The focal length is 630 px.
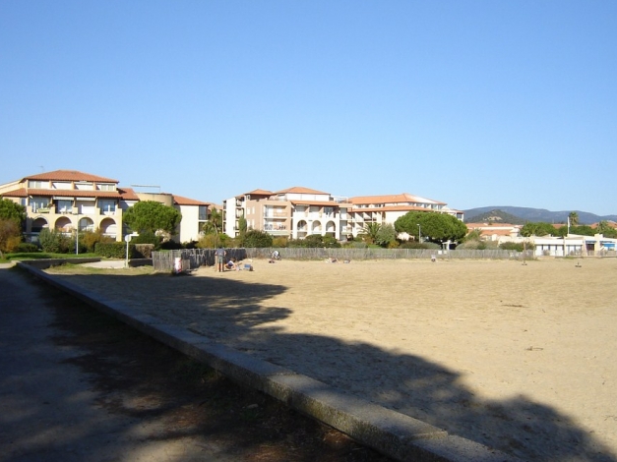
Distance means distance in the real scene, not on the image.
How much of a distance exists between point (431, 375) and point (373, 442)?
163 inches

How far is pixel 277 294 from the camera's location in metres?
21.9

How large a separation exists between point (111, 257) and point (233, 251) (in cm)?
1170

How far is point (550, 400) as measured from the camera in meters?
7.05

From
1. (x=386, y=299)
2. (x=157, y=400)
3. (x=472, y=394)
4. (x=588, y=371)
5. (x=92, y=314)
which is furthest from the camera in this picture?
(x=386, y=299)

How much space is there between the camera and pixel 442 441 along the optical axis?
380 centimetres

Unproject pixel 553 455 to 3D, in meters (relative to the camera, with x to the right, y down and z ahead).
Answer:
(1.92, 1.76, 5.01)

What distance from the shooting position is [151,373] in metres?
6.70

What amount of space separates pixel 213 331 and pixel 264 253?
5224 centimetres

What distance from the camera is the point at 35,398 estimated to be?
18.3 ft

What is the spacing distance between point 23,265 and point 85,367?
30.3m

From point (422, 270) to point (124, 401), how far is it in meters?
42.4

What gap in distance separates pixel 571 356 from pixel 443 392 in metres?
4.16

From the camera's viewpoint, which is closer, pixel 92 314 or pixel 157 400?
pixel 157 400

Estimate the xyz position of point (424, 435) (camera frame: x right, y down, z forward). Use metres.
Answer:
(0.70, 1.24, 3.88)

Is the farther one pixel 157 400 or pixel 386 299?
pixel 386 299

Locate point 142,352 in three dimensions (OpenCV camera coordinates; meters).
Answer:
(-2.05, 1.50, 7.85)

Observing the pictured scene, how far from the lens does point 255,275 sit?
35.5 meters

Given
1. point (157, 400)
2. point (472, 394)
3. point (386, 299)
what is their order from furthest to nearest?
point (386, 299), point (472, 394), point (157, 400)

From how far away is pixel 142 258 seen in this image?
56.4m

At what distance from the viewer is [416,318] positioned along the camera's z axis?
1488cm

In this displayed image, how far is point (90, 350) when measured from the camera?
8.16 metres

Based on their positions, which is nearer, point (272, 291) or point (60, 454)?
point (60, 454)
